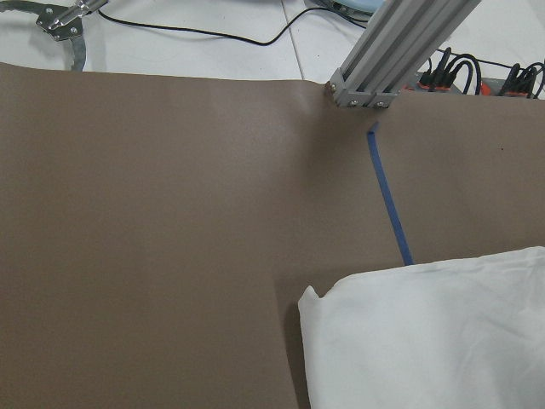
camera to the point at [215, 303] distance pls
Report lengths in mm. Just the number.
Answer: 293
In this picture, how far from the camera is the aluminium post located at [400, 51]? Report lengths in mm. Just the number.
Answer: 345
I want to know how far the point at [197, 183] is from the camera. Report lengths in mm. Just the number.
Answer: 326
